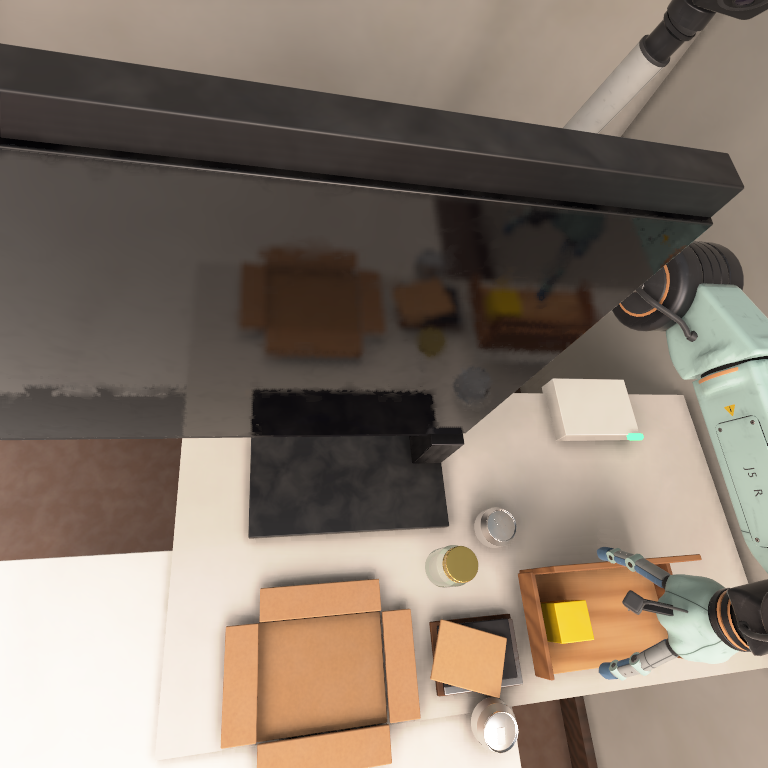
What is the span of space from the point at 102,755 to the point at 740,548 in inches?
47.97

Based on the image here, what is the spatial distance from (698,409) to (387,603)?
2.794 ft

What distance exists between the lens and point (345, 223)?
338 mm

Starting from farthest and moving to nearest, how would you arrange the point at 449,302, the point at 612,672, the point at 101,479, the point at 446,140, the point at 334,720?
1. the point at 101,479
2. the point at 334,720
3. the point at 612,672
4. the point at 449,302
5. the point at 446,140

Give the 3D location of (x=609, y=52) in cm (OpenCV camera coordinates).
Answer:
(54.5, -80.1, 117.6)

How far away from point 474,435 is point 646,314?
1.707 ft

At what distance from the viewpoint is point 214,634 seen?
0.77 meters

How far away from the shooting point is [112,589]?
769mm

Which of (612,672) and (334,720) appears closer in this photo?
(612,672)

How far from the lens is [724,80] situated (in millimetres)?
1085

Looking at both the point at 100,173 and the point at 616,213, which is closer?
the point at 100,173

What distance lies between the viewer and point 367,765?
2.377 feet

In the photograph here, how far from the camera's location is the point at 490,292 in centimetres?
43.3

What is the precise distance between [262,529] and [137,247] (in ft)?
1.96

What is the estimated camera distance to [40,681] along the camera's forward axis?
705 millimetres

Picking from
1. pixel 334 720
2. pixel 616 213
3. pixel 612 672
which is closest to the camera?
pixel 616 213

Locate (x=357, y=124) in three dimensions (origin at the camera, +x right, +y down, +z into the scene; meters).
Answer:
(-0.016, -0.153, 0.286)

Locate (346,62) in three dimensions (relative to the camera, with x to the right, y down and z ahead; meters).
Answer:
(-0.088, -0.758, 1.147)

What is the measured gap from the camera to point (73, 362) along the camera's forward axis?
0.49m

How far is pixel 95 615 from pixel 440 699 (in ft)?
1.85

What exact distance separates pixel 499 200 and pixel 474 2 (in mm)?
1011

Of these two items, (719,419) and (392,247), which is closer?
(392,247)

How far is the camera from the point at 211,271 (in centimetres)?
37.5
